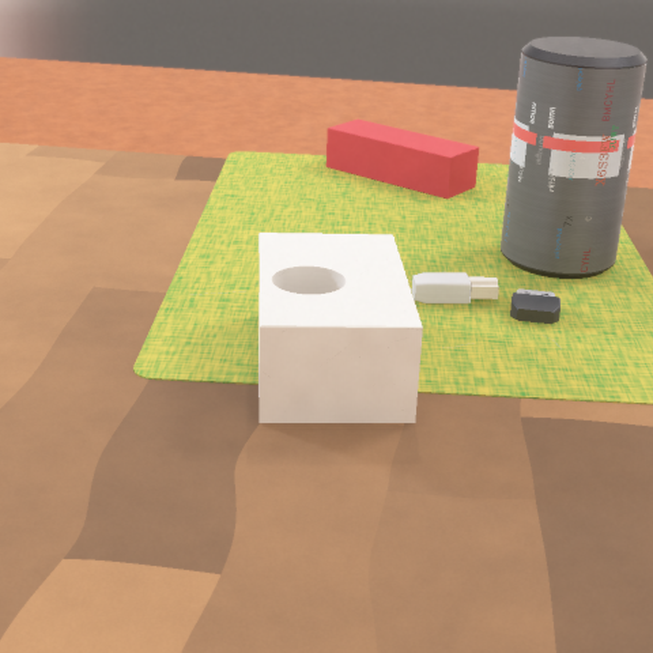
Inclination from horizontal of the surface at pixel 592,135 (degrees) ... 90
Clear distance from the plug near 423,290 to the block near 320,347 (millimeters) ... 23
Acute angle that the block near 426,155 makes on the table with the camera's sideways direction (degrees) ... 38
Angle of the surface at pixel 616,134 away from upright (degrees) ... 0
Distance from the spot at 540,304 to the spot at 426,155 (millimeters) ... 207
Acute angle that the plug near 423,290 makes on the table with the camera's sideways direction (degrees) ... 3
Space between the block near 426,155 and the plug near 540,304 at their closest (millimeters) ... 168
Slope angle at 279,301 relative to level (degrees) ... 0
